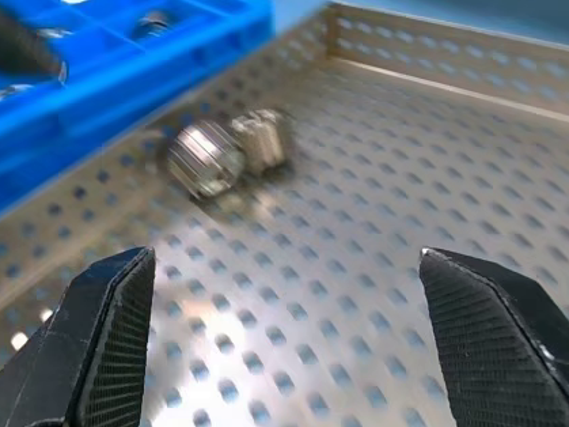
- How far into the scene is pixel (x=224, y=363), counting from the camera, in metres? Roughly is fine.
= 0.21
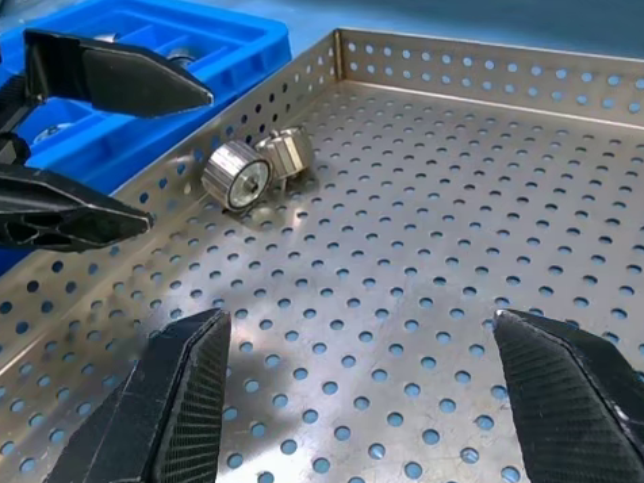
- How far into the scene is pixel (x=342, y=421), counting from the camera, in metres? Roughly is fine.
= 0.21
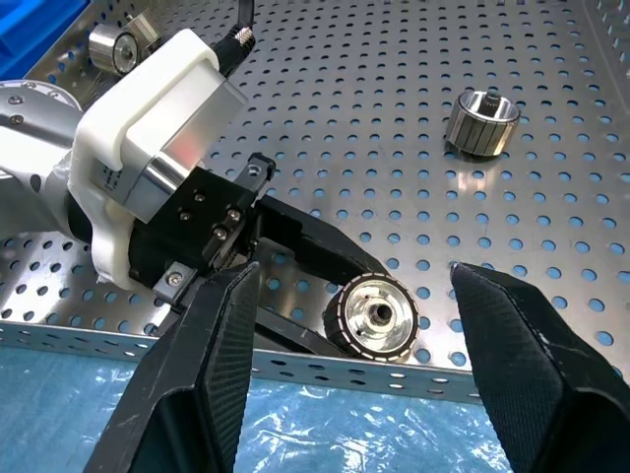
- How far into the scene is pixel (x=309, y=190), counting from the camera, in metres? Roughly is fine.
= 0.24
